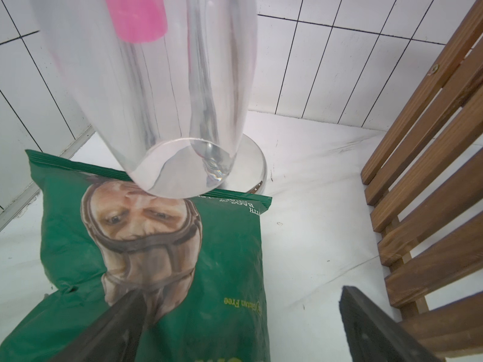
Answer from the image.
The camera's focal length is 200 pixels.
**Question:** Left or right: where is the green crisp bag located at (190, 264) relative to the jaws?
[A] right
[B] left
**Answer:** [B] left

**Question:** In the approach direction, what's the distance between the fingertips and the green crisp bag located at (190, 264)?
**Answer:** 0.030 m

